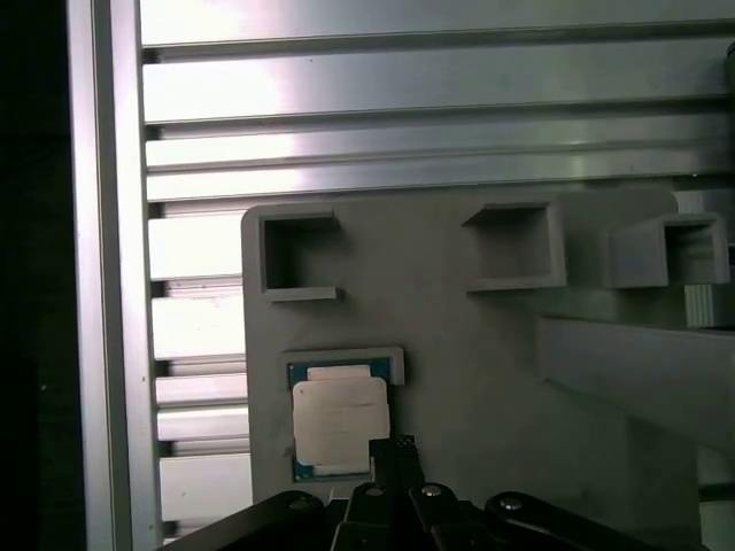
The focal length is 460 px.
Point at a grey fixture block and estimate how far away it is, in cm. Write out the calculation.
Pixel: (636, 249)
Endpoints: (663, 216), (667, 285)
Apparent span = √((667 − 663)² + (285 − 216)²) = 69 px
Physical span ≈ 2.8 cm
Depth = focal length × physical span / apparent span = 460 × 2.8 / 69 = 18.7 cm
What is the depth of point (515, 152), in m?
0.23
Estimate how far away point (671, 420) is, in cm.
12.8
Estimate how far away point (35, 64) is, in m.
1.05
